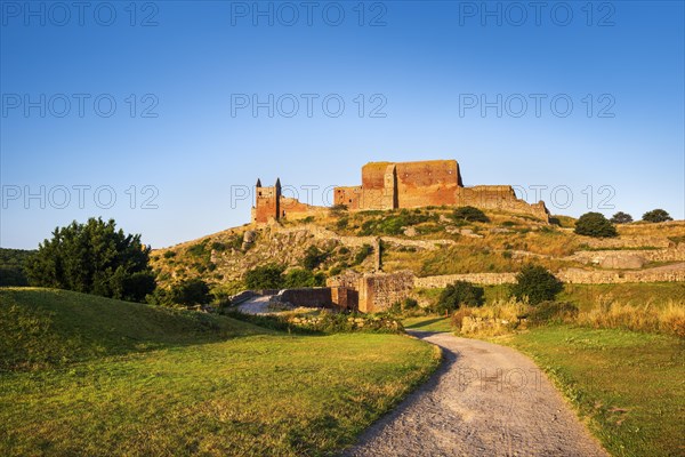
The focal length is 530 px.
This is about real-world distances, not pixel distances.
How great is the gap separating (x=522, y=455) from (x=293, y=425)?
265 cm

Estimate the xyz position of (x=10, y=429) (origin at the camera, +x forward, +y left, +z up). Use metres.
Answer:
(5.83, 3.65, -2.21)

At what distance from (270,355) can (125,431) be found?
634 centimetres

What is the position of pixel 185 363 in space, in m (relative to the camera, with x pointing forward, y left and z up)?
(10.59, 3.14, -2.70)

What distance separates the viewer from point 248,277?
4197 centimetres

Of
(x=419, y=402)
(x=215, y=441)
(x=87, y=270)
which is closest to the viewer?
(x=215, y=441)

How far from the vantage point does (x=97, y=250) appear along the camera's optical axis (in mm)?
23594

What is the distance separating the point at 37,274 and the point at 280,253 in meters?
35.7

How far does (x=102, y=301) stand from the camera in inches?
584

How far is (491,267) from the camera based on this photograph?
118 feet

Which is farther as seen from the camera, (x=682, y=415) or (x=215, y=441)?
(x=682, y=415)

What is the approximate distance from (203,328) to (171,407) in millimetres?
9387

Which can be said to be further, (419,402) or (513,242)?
(513,242)

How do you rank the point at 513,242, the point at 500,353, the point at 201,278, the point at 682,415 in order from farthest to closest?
the point at 201,278, the point at 513,242, the point at 500,353, the point at 682,415

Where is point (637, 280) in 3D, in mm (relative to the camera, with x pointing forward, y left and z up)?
(26516, -14771, -2600)

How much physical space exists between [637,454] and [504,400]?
2986 millimetres

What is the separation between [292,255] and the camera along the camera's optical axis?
181ft

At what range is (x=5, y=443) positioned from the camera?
211 inches

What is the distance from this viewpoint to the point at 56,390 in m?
7.80

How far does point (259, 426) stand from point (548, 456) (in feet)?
10.9

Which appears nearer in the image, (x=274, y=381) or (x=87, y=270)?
(x=274, y=381)

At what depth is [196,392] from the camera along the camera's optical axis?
7.80 meters

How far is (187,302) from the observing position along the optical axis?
2711cm
